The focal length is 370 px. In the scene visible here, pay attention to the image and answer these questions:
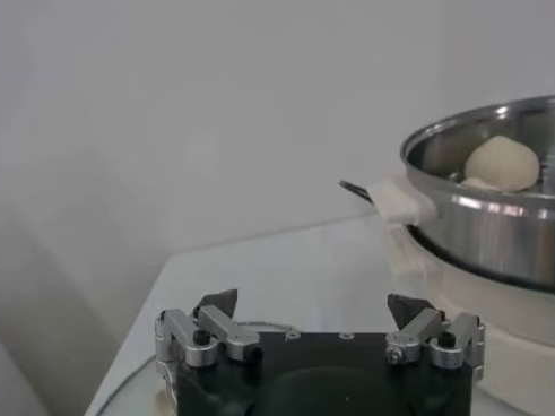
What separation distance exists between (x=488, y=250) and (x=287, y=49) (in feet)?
1.562

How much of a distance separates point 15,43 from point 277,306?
59.4cm

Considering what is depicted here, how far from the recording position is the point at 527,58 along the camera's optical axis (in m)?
0.607

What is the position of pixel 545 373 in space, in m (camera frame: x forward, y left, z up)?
(0.281, -0.212, -0.131)

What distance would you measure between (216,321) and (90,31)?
61.7 cm

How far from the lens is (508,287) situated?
26.5cm

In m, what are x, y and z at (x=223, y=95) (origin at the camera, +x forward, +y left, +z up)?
(0.647, 0.093, 0.194)

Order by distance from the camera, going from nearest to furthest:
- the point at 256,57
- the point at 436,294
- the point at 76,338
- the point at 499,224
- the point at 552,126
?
the point at 499,224 → the point at 436,294 → the point at 552,126 → the point at 256,57 → the point at 76,338

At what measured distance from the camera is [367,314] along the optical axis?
48.6 cm

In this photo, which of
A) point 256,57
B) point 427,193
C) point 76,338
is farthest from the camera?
point 76,338

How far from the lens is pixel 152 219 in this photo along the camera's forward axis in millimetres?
743

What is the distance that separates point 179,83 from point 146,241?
32.0 centimetres

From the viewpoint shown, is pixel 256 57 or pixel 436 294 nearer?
pixel 436 294

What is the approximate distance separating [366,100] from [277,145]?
177mm

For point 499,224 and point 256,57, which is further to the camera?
point 256,57

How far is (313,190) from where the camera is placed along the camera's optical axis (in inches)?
28.28

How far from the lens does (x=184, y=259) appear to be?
0.737 meters

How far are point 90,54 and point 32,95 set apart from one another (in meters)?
0.129

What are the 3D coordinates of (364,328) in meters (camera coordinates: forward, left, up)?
(0.466, -0.111, -0.153)

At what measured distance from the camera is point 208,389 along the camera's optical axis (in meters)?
0.131

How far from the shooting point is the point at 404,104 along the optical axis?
647 mm

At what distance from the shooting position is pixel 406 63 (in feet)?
2.029
